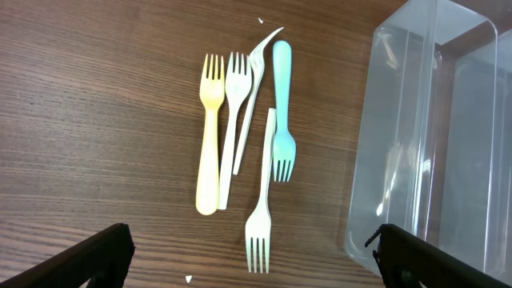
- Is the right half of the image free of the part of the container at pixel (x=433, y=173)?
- No
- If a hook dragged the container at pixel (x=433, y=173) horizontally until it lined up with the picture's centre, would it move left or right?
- Left
